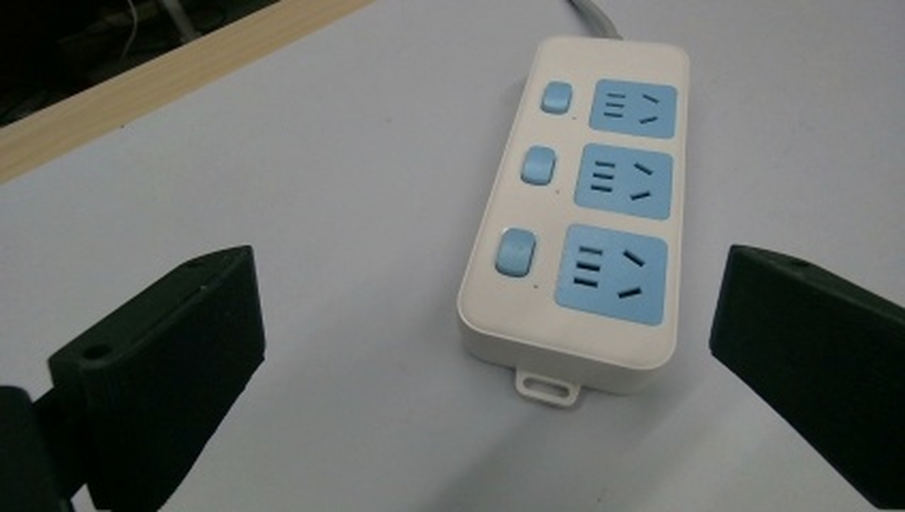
The width across the blue switch seen at (515, 254) works out to 0.013 m.
The blue switch seen at (515, 254) sits 0.163 m from the camera.
